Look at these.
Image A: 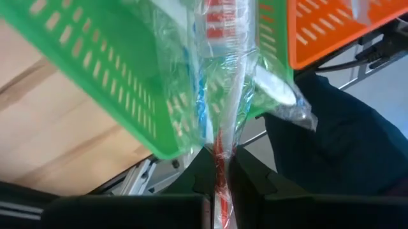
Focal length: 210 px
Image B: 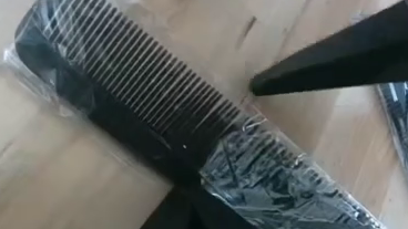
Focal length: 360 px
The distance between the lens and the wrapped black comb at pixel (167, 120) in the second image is 100 millimetres.
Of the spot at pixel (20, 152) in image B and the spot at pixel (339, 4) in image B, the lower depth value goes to the spot at pixel (20, 152) in image B.
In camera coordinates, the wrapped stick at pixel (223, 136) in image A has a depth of 90 millimetres.
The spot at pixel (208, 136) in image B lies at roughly 105 millimetres from the camera.
